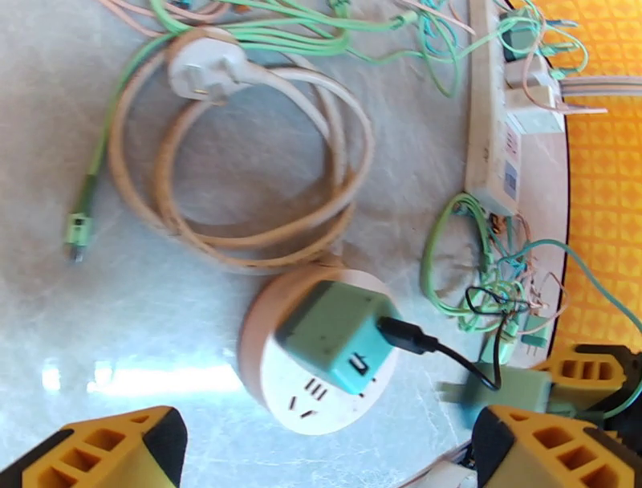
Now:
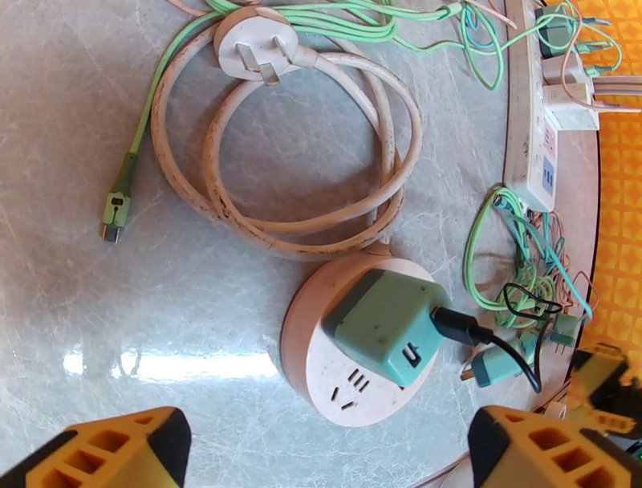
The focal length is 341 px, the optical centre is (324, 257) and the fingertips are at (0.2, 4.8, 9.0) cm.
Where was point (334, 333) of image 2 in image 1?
[285, 344]
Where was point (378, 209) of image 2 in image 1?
[328, 221]
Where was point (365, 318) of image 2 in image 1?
[313, 329]
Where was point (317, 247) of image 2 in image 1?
[265, 261]
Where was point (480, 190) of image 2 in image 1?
[438, 198]
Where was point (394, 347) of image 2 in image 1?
[339, 356]
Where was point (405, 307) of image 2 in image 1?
[350, 317]
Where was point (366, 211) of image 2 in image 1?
[317, 224]
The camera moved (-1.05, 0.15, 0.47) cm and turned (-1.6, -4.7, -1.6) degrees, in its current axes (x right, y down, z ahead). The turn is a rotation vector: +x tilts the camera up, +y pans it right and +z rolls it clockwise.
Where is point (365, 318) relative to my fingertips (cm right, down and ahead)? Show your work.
In image 1: (313, 329)
Lens distortion: small
With the camera's turn undone = (313, 329) rotated by (1.6, 4.7, 1.6) degrees = (339, 319)
Parallax in x = 339 − 365 = -26 px
Pixels from centre = 339 − 324 = 15 px
Depth = (focal length × move right − pixels from centre × move ahead) / parallax = (341 × (-1.05) − 15 × 0.47) / (-26) = (-358.05 − 7.05) / (-26) = -365.1 / (-26) = 14.0 cm
Right of the camera = (x − centre x) × depth / focal length = (365 − 324) × 14.0 / 341 = 1.7 cm
Down from the camera = (y − centre y) × depth / focal length = (318 − 257) × 14.0 / 341 = 2.5 cm
From the fingertips = (right, down, depth) − fingertips = (1.7, 2.5, 14.0) − (0.2, 4.8, 9.0) = (1.5, -2.3, 5.0) cm
Between the fingers? no
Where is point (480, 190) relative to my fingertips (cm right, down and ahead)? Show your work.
In image 1: (438, 198)
Lens distortion: small
With the camera's turn undone = (438, 198) rotated by (1.6, 4.7, 1.6) degrees = (473, 190)
Parallax in x = 473 − 480 = -7 px, too small to triangulate
Depth by eye ≈ 25.5 cm
Right of the camera ≈ 12.9 cm
Down from the camera ≈ -5.6 cm
From the fingertips = (right, down, depth) − fingertips = (12.9, -5.6, 25.5) − (0.2, 4.8, 9.0) = (12.7, -10.4, 16.5) cm
Between the fingers? no
